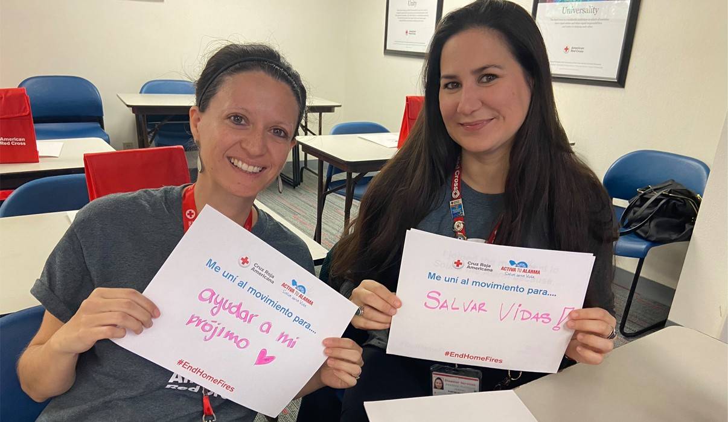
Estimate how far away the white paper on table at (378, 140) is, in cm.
343.2
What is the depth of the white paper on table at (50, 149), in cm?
249.4
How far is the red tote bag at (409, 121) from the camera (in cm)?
275.0
